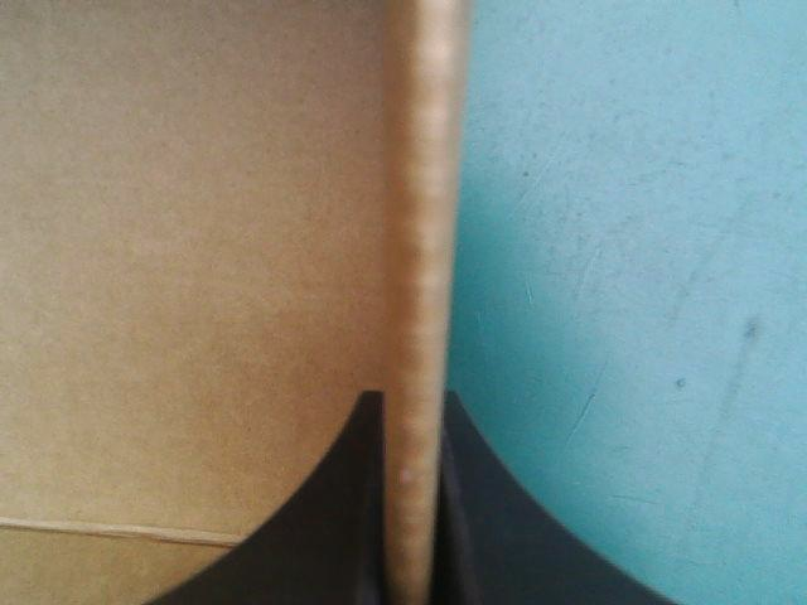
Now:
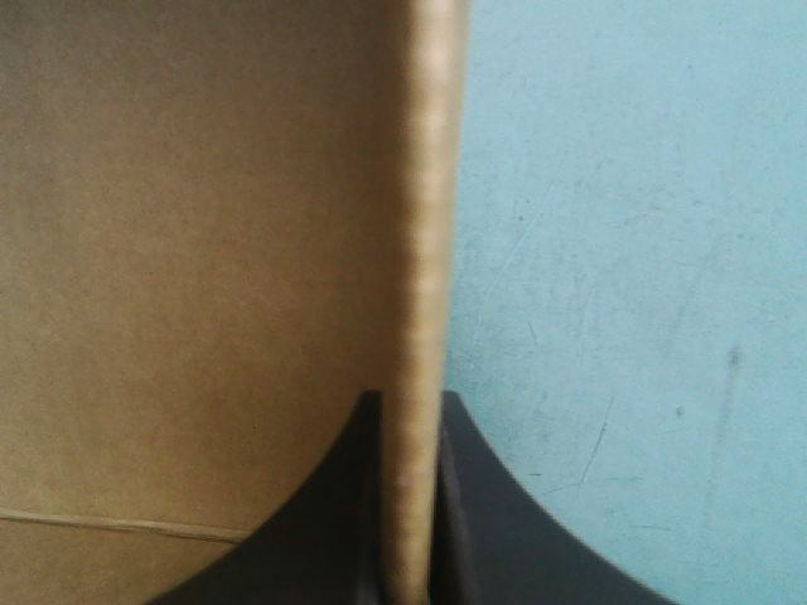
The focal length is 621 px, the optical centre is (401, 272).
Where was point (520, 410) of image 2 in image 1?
[509, 367]
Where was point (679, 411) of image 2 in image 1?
[679, 382]
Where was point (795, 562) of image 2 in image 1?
[797, 554]
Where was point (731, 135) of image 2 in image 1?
[778, 80]
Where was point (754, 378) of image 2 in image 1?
[773, 354]
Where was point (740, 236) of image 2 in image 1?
[776, 196]
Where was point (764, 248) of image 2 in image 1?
[804, 211]
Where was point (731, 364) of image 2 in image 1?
[748, 337]
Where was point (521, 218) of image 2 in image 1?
[526, 173]
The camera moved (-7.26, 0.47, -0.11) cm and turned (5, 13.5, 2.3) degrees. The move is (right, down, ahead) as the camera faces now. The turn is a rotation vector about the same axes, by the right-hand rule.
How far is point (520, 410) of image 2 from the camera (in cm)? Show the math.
Match in image 1: (509, 367)
Lens distortion: small
With the camera's turn undone = (509, 367) rotated by (-5, -13.5, -2.3) degrees = (367, 420)
Disparity in x = 367 - 520 = -153 px
Pixels from centre = 367 - 401 = -34 px
Depth = (focal length × move right - pixels from centre × move ahead) / disparity = (621 × (-7.26) - (-34) × (-0.11)) / (-153) = (-4508.46 - 3.74) / (-153) = -4512.2 / (-153) = 29.5 cm
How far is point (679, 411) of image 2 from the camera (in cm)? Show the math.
Match in image 1: (679, 382)
Lens distortion: small
With the camera's turn undone = (679, 382) rotated by (-5, -13.5, -2.3) degrees = (526, 421)
Disparity in x = 526 - 679 = -153 px
Pixels from centre = 526 - 401 = 125 px
Depth = (focal length × move right - pixels from centre × move ahead) / disparity = (621 × (-7.26) - 125 × (-0.11)) / (-153) = (-4508.46 - (-13.75)) / (-153) = -4494.71 / (-153) = 29.4 cm
